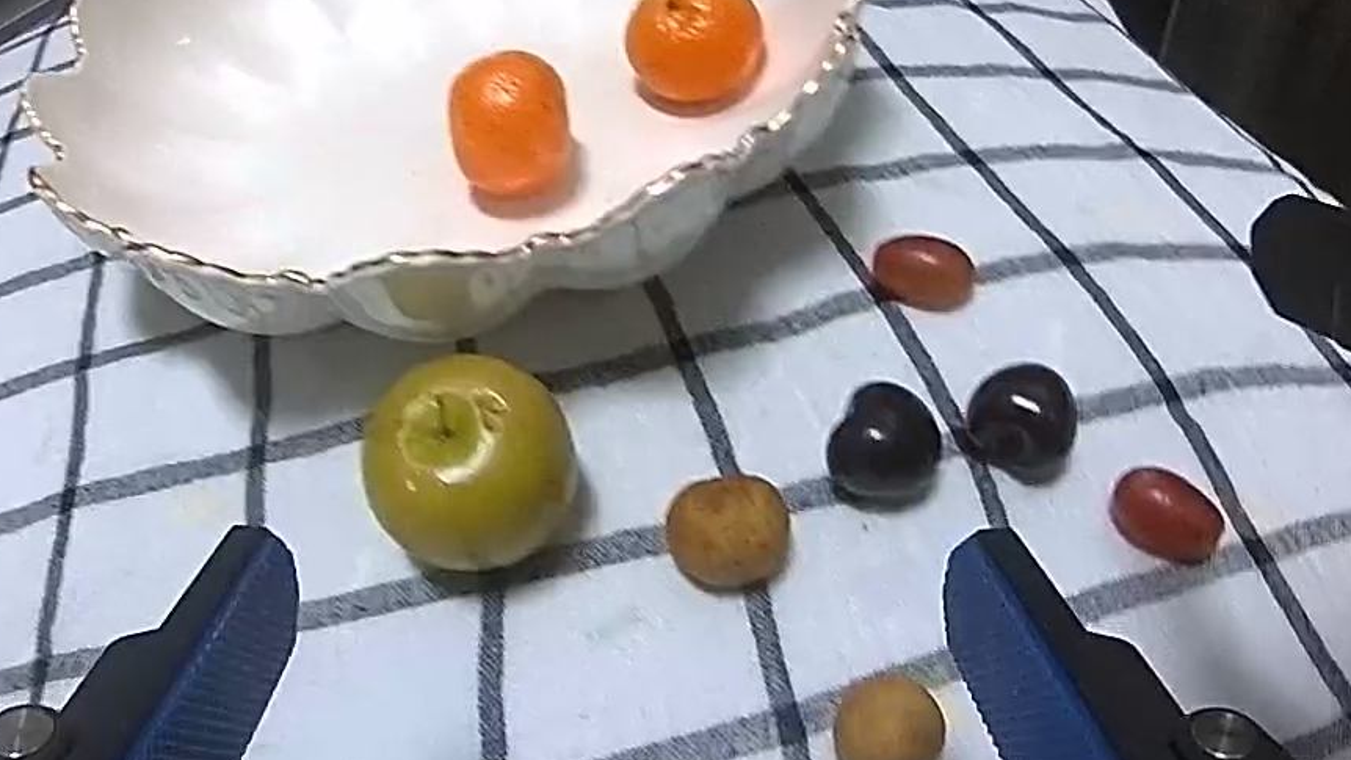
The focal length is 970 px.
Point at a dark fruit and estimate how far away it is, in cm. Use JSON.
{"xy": [884, 448], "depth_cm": 20.9}
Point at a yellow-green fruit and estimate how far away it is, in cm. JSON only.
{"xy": [467, 456], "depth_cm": 19.5}
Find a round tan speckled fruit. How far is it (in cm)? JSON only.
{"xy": [728, 533], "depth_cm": 19.7}
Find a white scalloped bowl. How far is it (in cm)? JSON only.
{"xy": [240, 130], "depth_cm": 34.0}
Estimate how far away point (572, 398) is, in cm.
25.3
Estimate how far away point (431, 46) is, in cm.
37.5
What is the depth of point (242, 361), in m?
0.270
